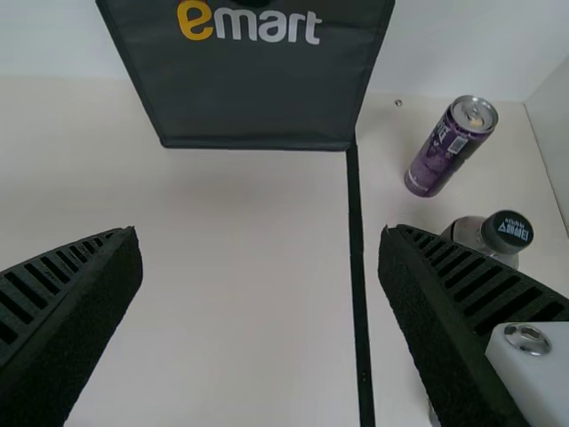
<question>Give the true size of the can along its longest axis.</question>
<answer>15.7 cm.</answer>
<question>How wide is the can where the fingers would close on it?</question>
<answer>Roughly 5.4 cm.</answer>
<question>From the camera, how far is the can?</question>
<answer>42.4 cm, roughly.</answer>
